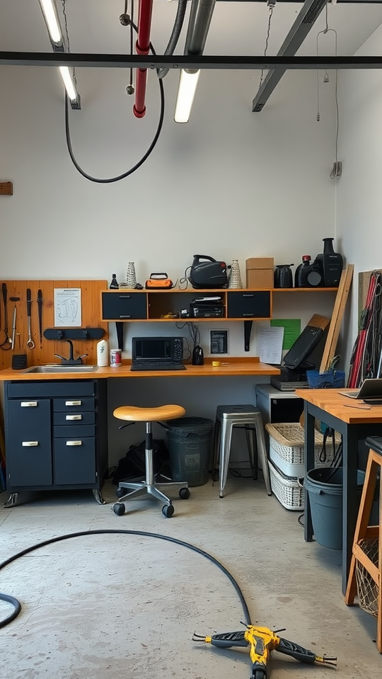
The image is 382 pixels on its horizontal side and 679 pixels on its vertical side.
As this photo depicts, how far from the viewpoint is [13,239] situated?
13.2 ft

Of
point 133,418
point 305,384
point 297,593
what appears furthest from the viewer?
point 305,384

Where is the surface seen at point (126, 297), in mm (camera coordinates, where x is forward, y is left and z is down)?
(3794, 517, -340)

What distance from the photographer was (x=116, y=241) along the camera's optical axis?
4.08 meters

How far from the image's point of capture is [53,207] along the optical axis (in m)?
4.03

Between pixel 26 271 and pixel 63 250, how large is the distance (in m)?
0.36

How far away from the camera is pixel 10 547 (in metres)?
2.82

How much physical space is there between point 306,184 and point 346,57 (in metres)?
1.47

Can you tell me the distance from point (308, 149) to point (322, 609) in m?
3.54

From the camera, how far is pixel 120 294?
12.4ft

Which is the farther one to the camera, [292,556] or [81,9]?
[81,9]

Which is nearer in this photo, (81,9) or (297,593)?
(297,593)

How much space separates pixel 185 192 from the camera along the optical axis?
13.5 feet

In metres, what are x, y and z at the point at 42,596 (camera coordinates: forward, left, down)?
(2.32, 0.72, 1.24)

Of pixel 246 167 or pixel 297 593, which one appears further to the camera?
pixel 246 167

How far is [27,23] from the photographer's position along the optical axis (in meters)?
3.40

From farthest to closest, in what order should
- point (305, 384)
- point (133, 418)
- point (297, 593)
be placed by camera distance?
point (305, 384), point (133, 418), point (297, 593)

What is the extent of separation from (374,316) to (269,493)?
60.2 inches

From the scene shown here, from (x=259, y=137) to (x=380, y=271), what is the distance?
168 cm

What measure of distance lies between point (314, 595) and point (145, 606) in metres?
0.81

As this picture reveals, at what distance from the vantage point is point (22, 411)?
134 inches

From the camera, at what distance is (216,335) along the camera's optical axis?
419 cm

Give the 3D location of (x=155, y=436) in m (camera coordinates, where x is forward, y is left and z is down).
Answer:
(4.17, 0.31, 0.85)
